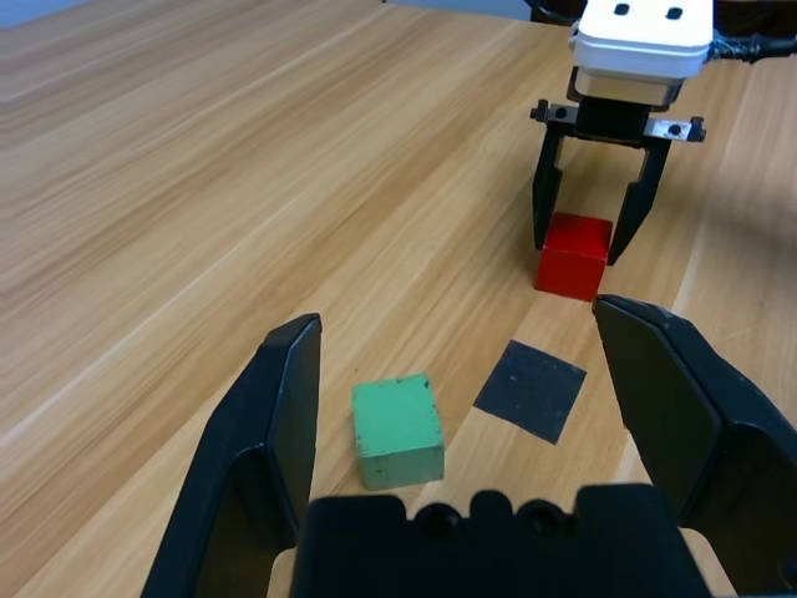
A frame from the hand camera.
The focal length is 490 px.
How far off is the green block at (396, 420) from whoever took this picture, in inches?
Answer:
It's about 9.4 in away.
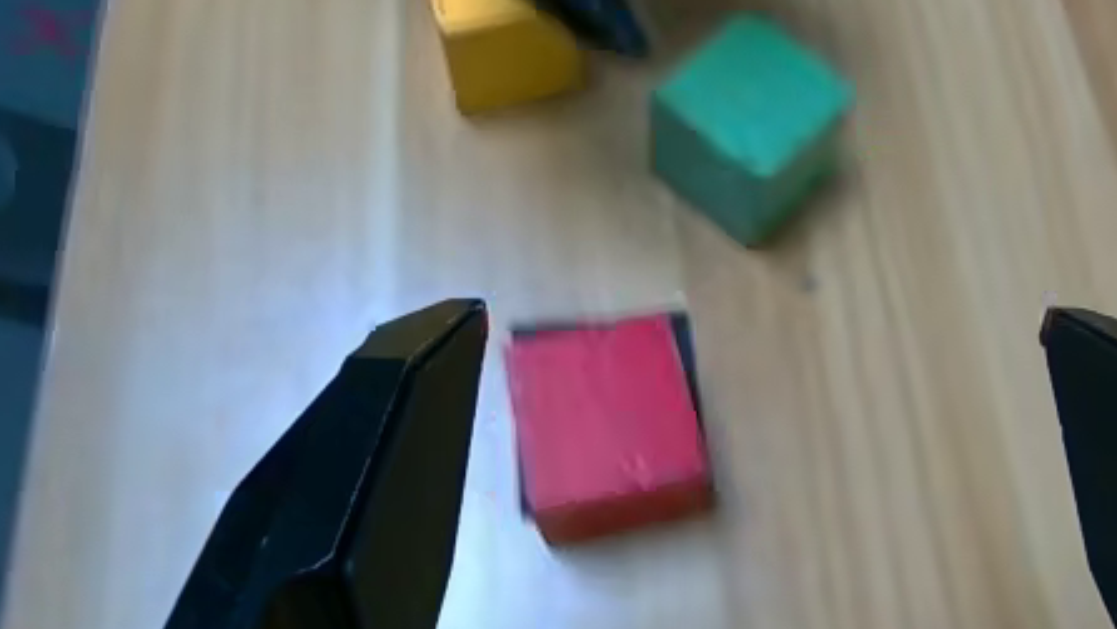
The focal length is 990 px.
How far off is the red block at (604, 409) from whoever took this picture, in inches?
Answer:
It's about 9.0 in away.
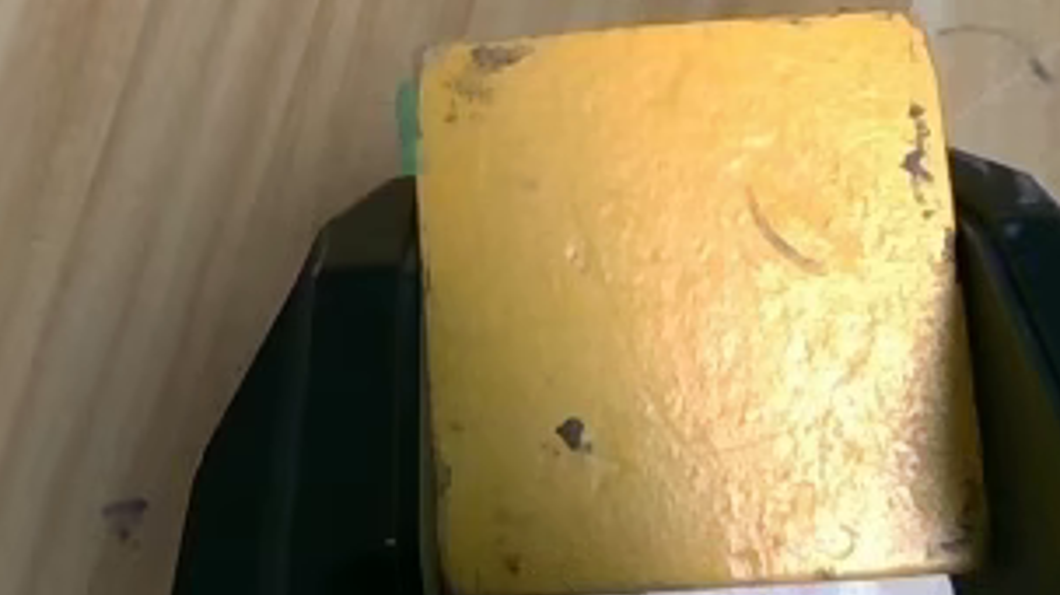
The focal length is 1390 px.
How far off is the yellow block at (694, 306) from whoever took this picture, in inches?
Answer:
It's about 4.3 in away.
